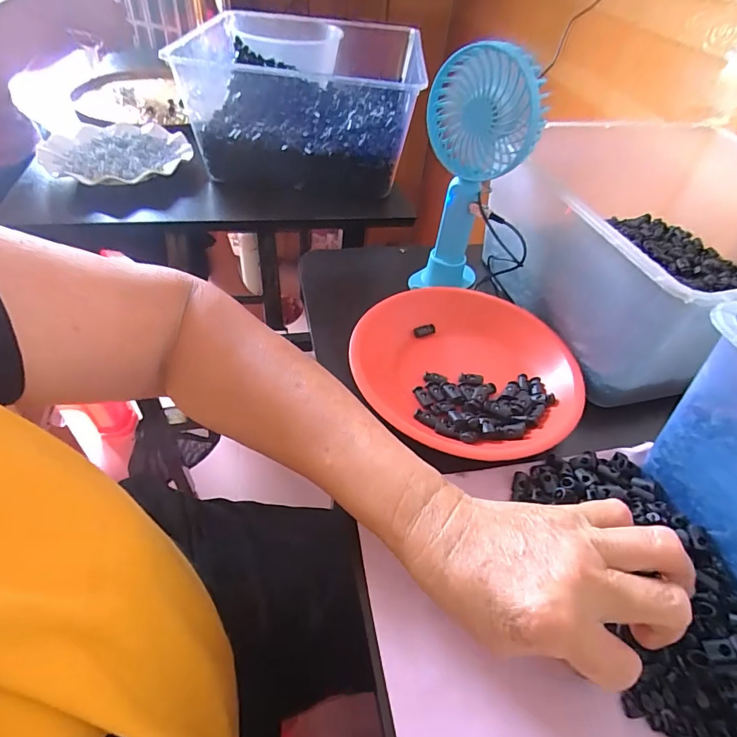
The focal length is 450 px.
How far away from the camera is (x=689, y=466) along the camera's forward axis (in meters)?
0.294

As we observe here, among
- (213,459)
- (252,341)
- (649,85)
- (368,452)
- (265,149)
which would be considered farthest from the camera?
(213,459)

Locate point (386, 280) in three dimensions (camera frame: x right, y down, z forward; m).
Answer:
(0.021, -0.102, 0.514)

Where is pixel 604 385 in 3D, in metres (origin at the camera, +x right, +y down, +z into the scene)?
(0.199, 0.015, 0.376)

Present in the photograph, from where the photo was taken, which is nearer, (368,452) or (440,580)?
(440,580)

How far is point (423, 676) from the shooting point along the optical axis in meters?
0.242

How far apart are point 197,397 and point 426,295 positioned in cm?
24.4

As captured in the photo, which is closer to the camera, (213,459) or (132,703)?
(132,703)

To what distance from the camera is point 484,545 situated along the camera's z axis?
0.233 metres

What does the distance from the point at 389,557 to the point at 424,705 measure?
75mm

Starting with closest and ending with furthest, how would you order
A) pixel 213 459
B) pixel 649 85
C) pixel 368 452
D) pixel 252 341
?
pixel 368 452
pixel 252 341
pixel 649 85
pixel 213 459

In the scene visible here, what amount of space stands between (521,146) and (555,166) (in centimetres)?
18.1

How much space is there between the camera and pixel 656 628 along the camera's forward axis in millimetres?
234

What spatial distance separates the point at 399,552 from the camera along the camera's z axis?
0.247 metres

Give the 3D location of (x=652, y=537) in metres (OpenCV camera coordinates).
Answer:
(0.141, 0.084, 0.222)

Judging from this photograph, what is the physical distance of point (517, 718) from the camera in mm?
236

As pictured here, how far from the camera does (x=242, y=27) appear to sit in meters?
0.758

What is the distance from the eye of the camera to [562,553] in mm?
221

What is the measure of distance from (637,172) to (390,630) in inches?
22.15

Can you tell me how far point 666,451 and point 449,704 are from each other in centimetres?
21.7

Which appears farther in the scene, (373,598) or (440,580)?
(373,598)

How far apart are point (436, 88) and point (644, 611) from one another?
0.400m

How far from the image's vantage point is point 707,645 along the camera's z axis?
252 millimetres
